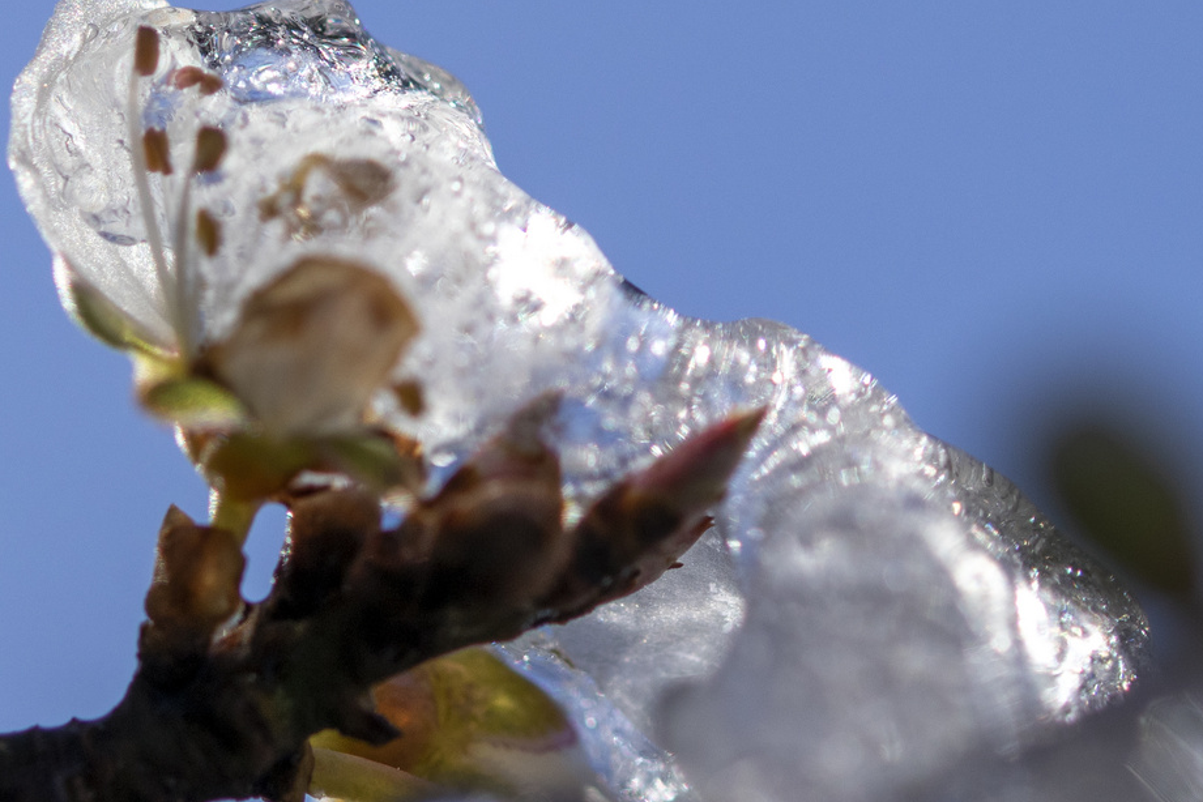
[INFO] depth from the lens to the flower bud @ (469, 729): 0.079 metres
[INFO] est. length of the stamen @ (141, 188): 0.011 metres
